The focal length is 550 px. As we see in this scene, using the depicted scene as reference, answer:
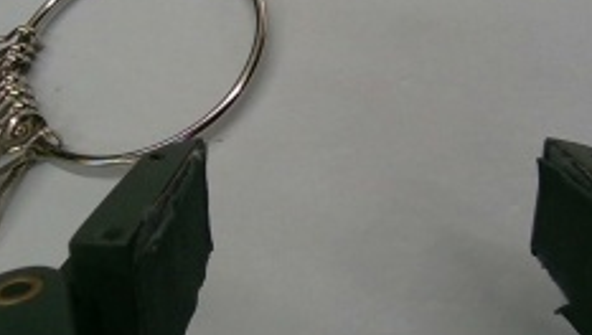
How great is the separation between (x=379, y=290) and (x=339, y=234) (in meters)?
0.02

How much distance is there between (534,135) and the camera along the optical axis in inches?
5.36

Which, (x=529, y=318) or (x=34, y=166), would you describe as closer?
(x=529, y=318)

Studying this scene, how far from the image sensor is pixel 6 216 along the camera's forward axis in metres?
0.16

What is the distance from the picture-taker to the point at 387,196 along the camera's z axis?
0.14 m

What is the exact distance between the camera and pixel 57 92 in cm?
18.0

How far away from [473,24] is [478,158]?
0.04 meters

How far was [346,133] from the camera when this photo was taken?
0.488ft

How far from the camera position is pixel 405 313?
124mm

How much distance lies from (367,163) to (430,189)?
0.058 ft

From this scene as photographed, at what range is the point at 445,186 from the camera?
0.14 meters

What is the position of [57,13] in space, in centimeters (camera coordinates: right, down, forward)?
(-8.5, -5.5, 19.8)

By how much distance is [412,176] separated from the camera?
5.47 inches

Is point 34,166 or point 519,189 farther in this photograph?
point 34,166

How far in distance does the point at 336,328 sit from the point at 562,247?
5.7 centimetres

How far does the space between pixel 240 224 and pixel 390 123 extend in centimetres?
4.8

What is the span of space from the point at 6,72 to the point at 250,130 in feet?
0.29

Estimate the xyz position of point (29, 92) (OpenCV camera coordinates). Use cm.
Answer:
(-8.4, -2.4, 17.8)

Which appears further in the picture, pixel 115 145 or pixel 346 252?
pixel 115 145

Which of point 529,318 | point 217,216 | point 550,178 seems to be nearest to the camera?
point 550,178

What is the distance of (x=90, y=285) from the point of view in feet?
0.22

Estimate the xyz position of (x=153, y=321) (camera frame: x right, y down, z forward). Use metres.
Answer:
(-0.018, 0.019, 0.070)

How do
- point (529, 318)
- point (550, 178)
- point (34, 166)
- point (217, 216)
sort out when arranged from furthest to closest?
point (34, 166) → point (217, 216) → point (529, 318) → point (550, 178)
